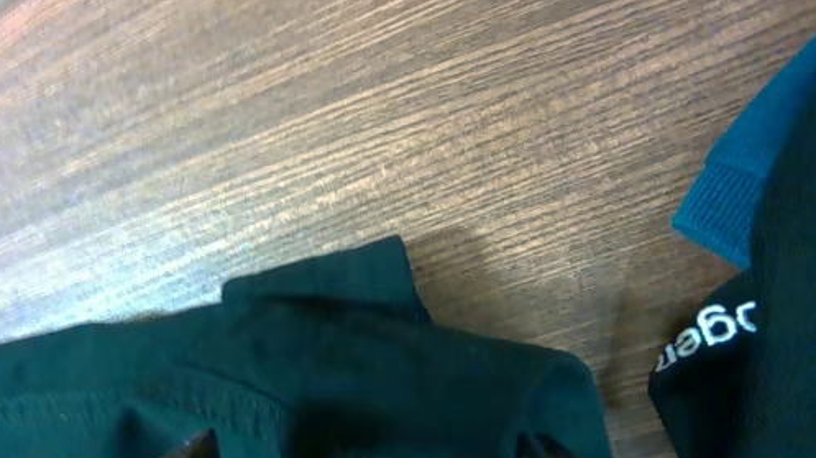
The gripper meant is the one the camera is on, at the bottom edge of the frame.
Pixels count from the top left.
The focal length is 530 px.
Q: How far is the dark cloth @ (370,407) from the end effector fingertips? A rough figure will do. Say it as you would aloud.
A: one centimetre
